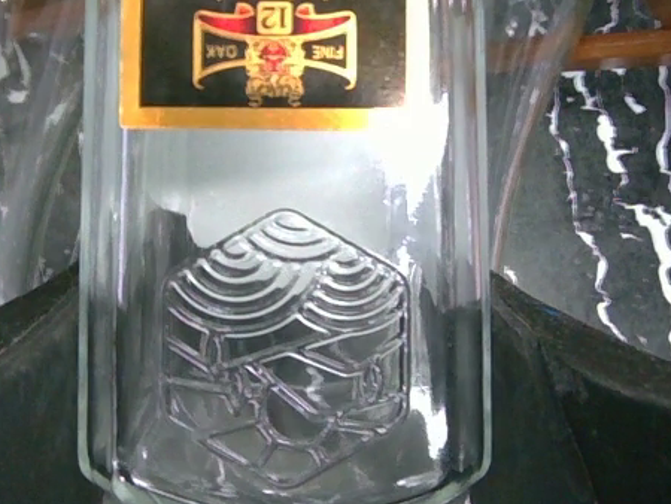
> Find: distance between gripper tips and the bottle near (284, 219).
about 55 mm
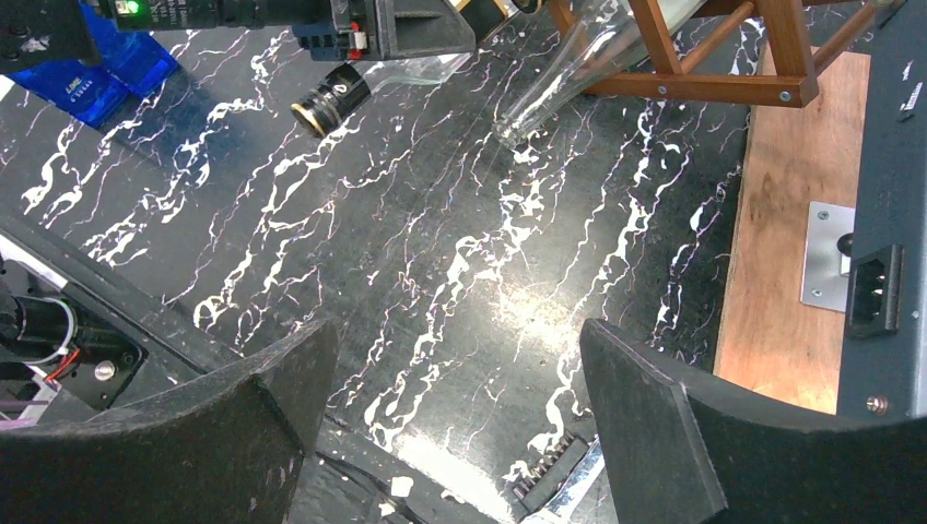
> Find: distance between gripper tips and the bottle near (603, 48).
about 354 mm
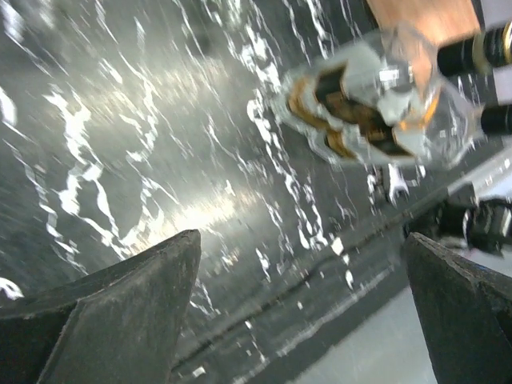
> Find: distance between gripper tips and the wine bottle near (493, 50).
about 183 mm
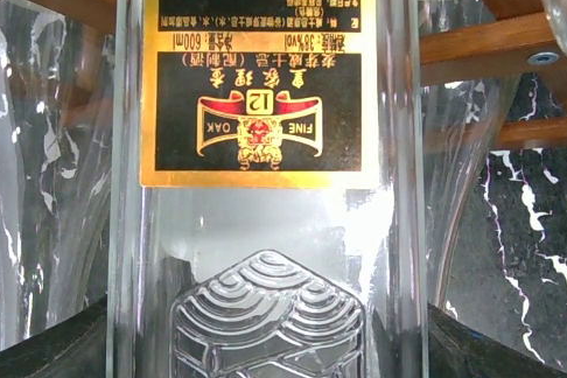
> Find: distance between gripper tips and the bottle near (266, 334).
about 51 mm
